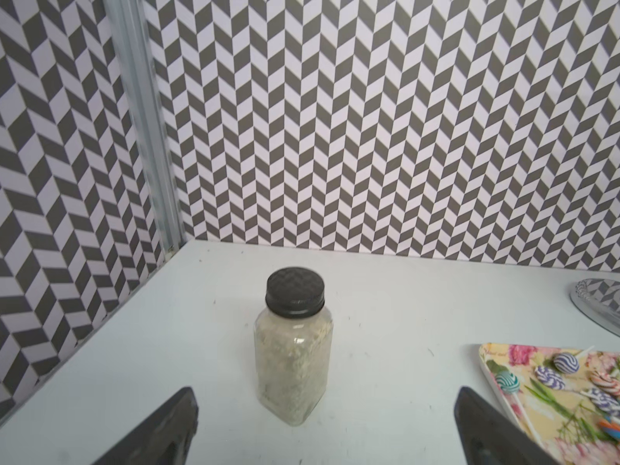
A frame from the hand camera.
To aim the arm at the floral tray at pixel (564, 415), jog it 23.6 centimeters right and 15.1 centimeters down.
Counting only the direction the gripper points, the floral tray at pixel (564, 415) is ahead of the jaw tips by 8.1 centimeters.
